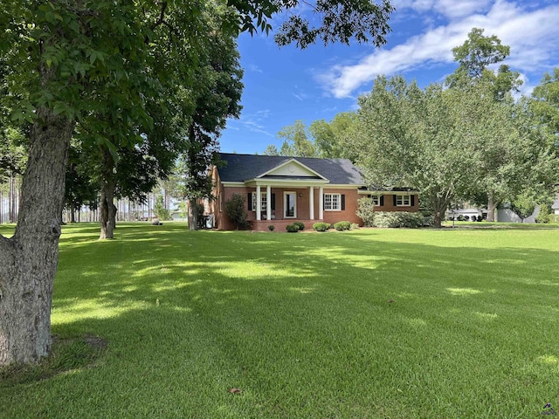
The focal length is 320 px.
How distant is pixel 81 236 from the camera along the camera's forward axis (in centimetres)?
1689

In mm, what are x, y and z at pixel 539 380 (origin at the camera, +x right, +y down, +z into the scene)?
(2072, 1361, 2535)

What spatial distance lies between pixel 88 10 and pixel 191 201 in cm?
2072

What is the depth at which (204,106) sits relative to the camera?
21375mm

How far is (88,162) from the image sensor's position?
561 inches

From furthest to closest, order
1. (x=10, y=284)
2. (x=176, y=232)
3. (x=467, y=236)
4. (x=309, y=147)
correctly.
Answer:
(x=309, y=147)
(x=176, y=232)
(x=467, y=236)
(x=10, y=284)

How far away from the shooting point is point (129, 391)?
2.42 m

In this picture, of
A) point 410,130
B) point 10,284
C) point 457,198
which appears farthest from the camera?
point 457,198

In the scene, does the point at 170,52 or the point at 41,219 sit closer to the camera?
the point at 41,219

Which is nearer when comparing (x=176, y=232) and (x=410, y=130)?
(x=176, y=232)

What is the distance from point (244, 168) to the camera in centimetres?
2572

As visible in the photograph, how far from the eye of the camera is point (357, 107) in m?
27.8

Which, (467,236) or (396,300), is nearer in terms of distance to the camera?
(396,300)

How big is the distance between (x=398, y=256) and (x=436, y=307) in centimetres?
497

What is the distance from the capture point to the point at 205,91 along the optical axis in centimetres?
1711

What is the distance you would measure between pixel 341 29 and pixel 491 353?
15.7 feet

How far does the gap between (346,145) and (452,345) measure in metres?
34.5

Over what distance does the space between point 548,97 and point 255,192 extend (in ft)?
121

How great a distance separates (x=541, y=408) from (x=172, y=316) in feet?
12.3

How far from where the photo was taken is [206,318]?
4.07 m

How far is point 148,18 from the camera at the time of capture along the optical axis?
15.0 ft

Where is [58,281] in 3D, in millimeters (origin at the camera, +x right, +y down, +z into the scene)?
(-4386, 1433, 6324)

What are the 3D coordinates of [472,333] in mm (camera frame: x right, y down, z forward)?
(2094, 1353, 3457)
